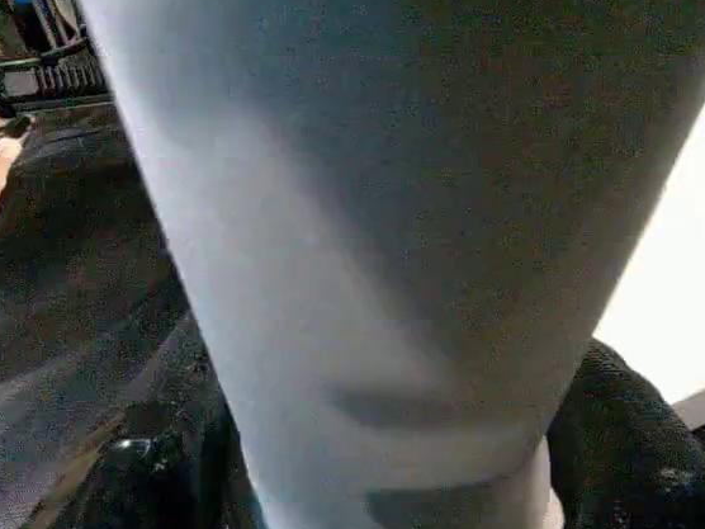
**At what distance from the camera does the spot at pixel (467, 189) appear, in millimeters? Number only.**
44

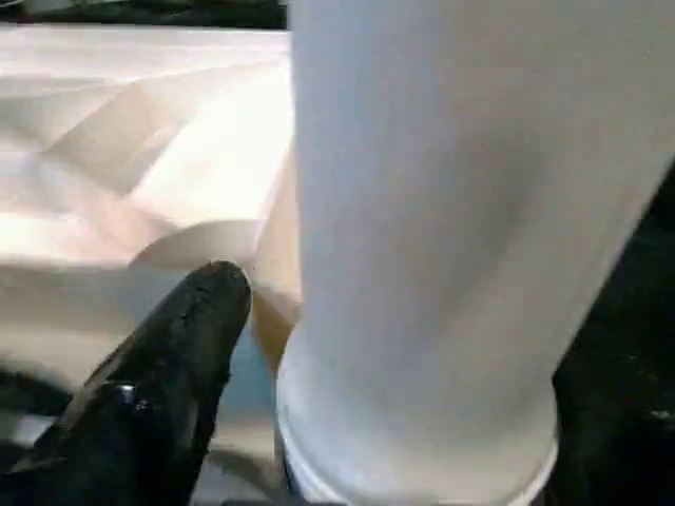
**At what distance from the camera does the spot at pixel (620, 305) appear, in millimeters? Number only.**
215

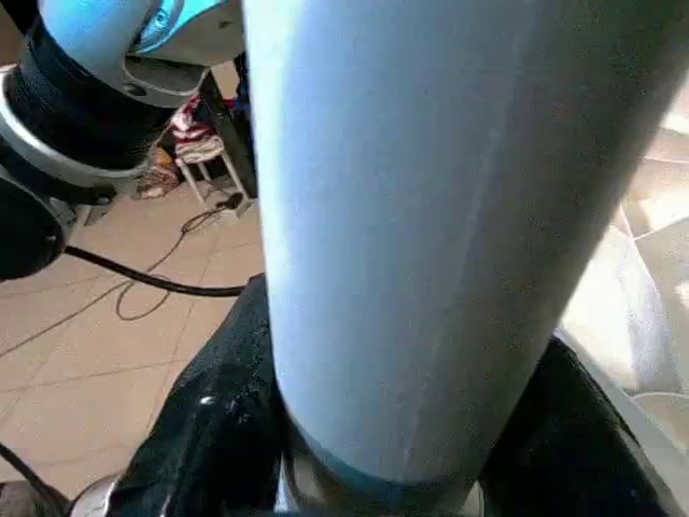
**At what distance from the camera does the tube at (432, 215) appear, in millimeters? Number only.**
44

